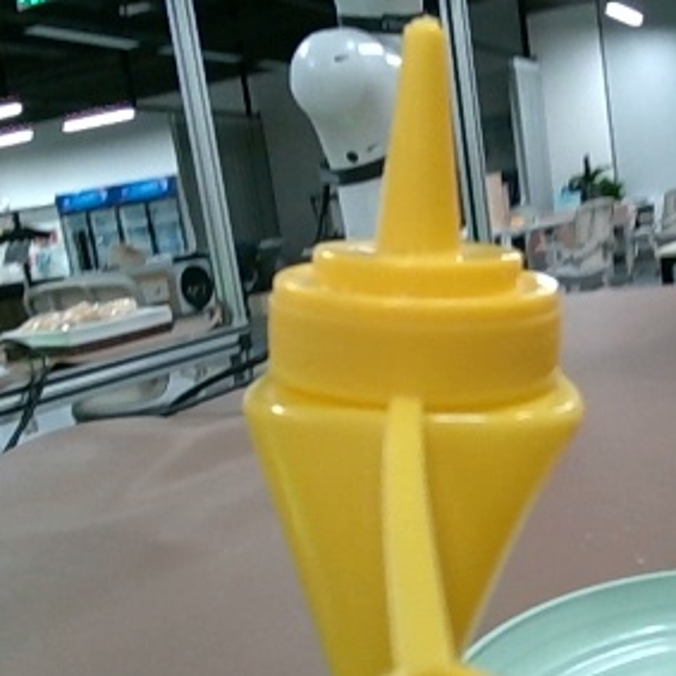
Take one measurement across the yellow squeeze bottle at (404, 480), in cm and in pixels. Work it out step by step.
Real size ≈ 4.0 cm
Edge pixels: (281, 514), (569, 435)
Size in the image = √((569 − 281)² + (514 − 435)²) = 299 px
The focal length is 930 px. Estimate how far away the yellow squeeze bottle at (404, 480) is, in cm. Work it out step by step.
Depth = focal length × real size / size in the image = 930 × 4.0 / 299 = 12.4 cm
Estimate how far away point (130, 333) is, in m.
1.973
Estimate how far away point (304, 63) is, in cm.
100.4
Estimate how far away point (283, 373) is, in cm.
12.3
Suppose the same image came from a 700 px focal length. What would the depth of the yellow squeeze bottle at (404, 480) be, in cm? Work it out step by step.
Depth = focal length × real size / size in the image = 700 × 4.0 / 299 = 9.4 cm
